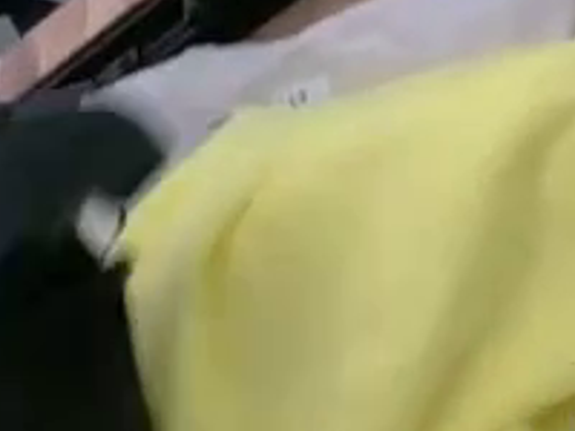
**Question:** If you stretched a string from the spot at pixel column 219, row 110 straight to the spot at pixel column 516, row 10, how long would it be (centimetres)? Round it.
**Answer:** Approx. 15 cm

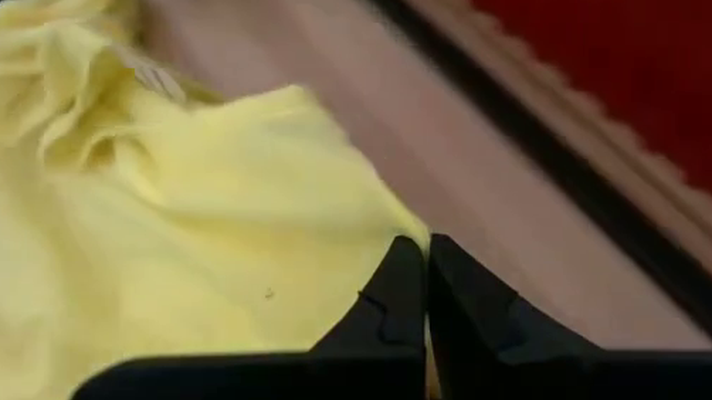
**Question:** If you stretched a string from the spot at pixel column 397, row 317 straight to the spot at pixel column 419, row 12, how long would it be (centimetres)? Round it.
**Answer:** Approx. 34 cm

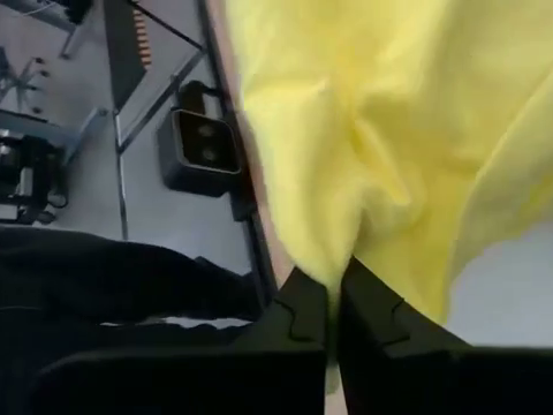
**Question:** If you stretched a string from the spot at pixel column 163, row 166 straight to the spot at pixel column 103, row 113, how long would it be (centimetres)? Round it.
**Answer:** Approx. 276 cm

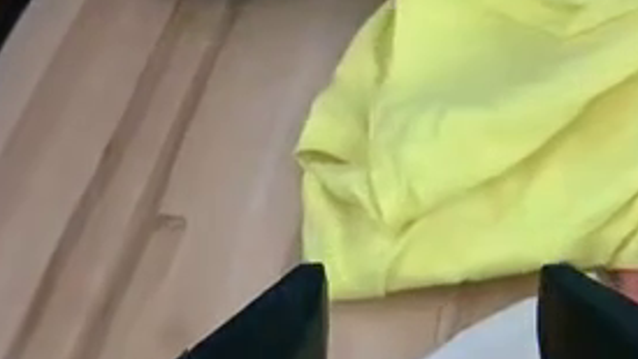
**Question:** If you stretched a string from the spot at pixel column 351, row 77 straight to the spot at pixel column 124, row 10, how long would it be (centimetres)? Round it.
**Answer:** Approx. 22 cm

